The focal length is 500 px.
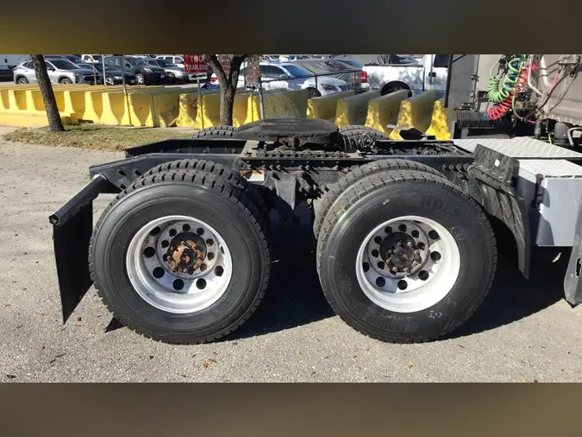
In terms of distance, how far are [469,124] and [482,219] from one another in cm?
286

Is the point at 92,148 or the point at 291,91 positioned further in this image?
the point at 291,91

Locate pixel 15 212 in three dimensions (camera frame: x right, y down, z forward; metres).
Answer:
(-3.67, -0.09, 6.61)

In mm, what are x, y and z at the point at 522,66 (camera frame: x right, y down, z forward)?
(2622, -1717, 5625)

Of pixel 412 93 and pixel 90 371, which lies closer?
pixel 90 371

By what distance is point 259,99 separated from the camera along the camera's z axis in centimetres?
1239

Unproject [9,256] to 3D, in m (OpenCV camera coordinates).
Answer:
(-2.94, 0.40, 5.19)

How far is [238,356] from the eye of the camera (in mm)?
3535

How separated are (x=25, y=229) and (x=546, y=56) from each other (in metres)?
6.32

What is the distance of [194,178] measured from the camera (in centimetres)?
353

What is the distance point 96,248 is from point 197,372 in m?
1.13

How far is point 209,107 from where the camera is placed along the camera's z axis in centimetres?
1328

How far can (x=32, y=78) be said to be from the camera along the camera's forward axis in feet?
86.5

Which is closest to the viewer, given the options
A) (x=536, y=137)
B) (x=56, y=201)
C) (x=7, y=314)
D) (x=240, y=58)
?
(x=7, y=314)

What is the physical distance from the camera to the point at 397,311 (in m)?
3.63

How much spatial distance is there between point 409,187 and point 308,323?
1.34 metres

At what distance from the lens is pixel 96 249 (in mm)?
3531

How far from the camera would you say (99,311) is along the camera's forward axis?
4.13 m

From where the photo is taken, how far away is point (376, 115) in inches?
432

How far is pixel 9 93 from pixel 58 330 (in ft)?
45.9

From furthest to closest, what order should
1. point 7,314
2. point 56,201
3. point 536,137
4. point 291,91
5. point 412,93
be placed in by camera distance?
1. point 412,93
2. point 291,91
3. point 56,201
4. point 536,137
5. point 7,314

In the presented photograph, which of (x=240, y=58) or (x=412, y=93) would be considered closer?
(x=240, y=58)

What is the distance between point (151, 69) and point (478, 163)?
27953 millimetres
